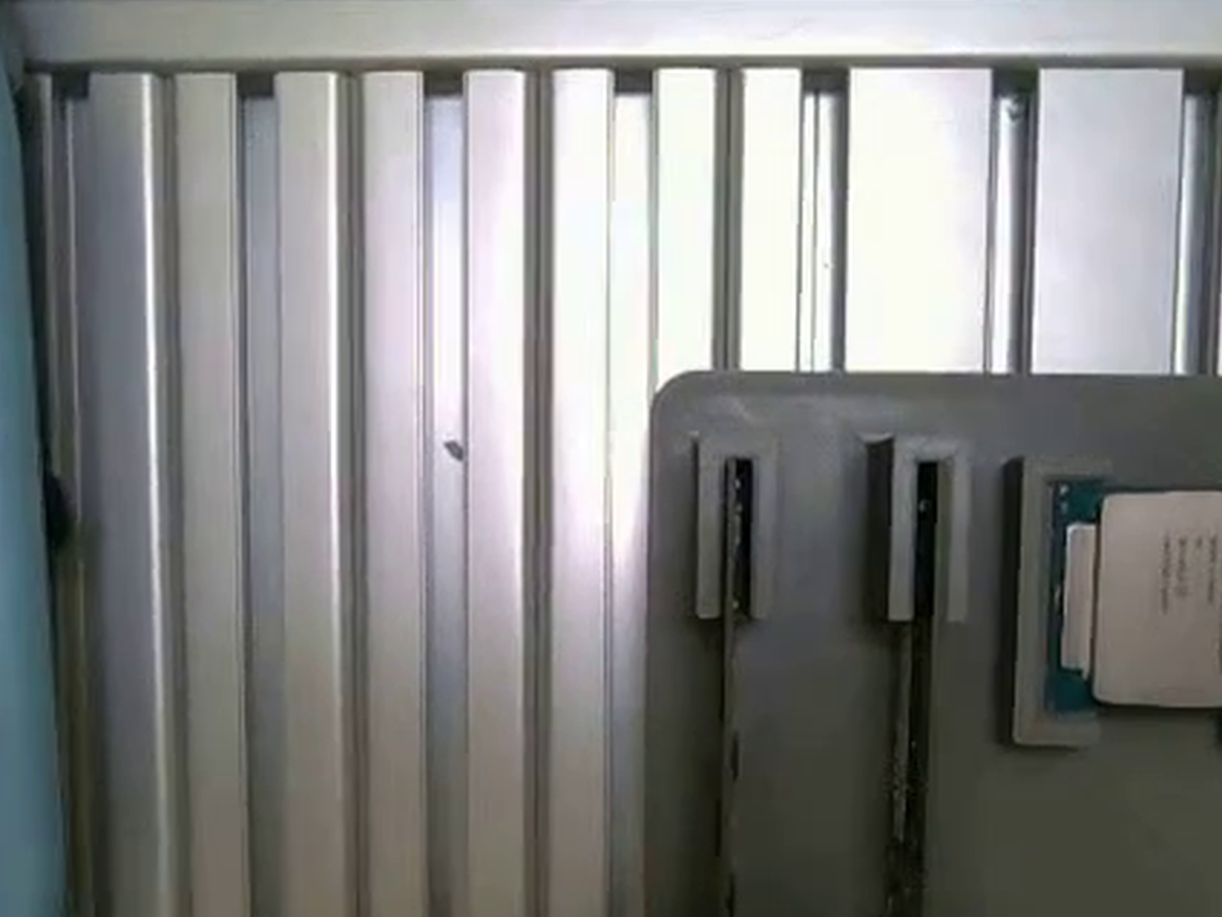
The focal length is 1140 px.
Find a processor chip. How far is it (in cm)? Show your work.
Position in the image: (1191, 607)
Edge pixels: (1191, 492), (1191, 705)
Size in pixels = 705 - 492 = 213 px
Actual size ≈ 4.2 cm
Distance = focal length * actual size / size in pixels = 1140 * 4.2 / 213 = 22.5 cm
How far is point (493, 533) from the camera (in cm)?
24.8
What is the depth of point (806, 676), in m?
0.238
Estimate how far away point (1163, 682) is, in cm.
22.3
